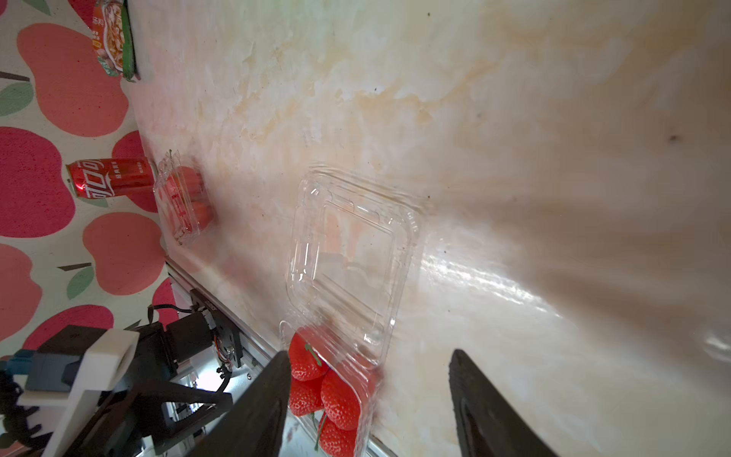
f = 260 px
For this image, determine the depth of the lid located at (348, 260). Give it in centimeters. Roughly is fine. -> 19 cm
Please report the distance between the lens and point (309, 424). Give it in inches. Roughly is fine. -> 11 in
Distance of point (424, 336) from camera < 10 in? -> yes
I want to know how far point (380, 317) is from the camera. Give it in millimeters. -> 180 mm
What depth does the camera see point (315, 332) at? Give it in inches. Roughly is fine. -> 9 in
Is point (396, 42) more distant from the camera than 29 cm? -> no
